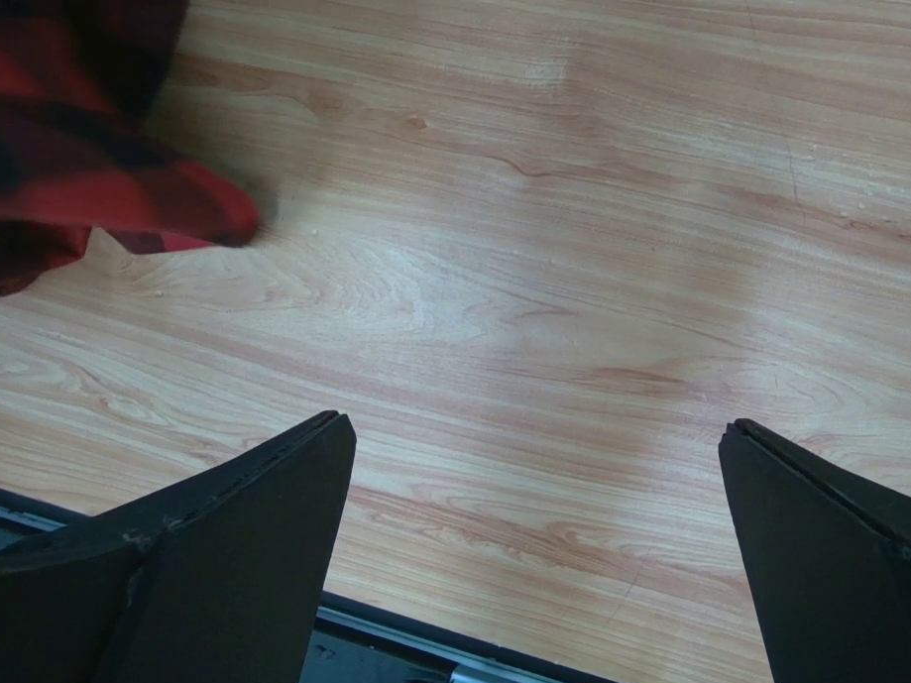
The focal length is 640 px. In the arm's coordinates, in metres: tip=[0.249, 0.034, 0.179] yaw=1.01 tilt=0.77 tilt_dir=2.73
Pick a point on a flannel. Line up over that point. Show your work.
Flannel: pixel (75, 60)
Where the gripper would land: (589, 347)
Gap right in the image ≈ -0.242 m
Gap up in the image ≈ 0.139 m
Image right, in the arm's axes = (cos(yaw), sin(yaw)) = (cos(1.01), sin(1.01)) = (0.532, 0.847)
Image up, in the arm's axes = (-sin(yaw), cos(yaw)) = (-0.847, 0.532)
Move = gap right · image right + gap up · image up = -0.242 · (0.532, 0.847) + 0.139 · (-0.847, 0.532) = (-0.246, -0.131) m
Goal = tip + move = (0.249, 0.034) + (-0.246, -0.131) = (0.003, -0.097) m
Distance to move = √((-0.246)² + (-0.131)²) = 0.279 m
Lined up already (within 0.02 m)? 0.279 ≥ 0.02, so no
